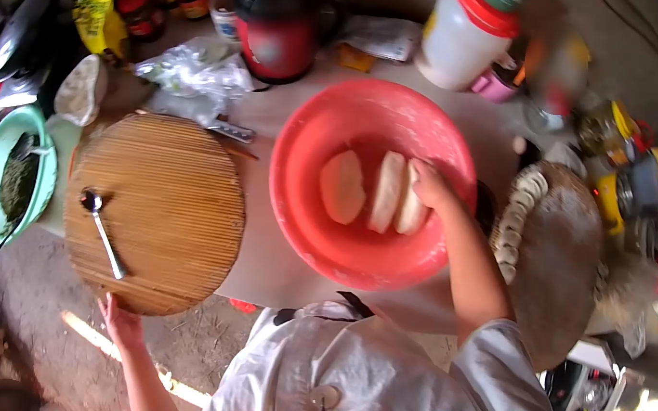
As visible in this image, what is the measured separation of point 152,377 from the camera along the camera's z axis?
357 mm

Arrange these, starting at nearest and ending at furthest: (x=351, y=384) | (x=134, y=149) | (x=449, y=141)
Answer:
(x=351, y=384)
(x=134, y=149)
(x=449, y=141)

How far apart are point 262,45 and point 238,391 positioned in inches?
20.56

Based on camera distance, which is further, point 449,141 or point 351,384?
point 449,141

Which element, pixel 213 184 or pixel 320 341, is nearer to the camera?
pixel 320 341

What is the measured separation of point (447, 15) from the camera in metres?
0.475

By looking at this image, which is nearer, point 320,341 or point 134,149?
point 320,341

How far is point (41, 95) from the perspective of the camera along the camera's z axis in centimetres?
43.9

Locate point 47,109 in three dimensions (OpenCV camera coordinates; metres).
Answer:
(-0.716, -0.257, 0.467)

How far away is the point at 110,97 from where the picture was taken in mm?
553

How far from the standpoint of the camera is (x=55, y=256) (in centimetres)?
114.9

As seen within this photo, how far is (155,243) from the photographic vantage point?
0.437m

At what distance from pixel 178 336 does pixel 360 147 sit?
4.023 ft

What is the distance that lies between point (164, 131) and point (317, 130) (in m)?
0.283

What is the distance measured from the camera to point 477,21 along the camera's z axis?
16.42 inches

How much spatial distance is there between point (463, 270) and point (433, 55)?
1.537 feet

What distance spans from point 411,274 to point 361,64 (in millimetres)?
477

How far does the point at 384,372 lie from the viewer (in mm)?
237

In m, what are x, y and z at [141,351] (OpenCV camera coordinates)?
(-0.304, 0.248, 0.375)

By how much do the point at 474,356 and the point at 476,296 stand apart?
3.95 inches

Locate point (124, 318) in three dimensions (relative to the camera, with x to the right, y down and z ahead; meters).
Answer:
(-0.346, 0.199, 0.391)

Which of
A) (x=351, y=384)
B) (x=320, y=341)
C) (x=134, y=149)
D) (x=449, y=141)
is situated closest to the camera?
(x=351, y=384)

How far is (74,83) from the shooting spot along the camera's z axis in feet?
1.618
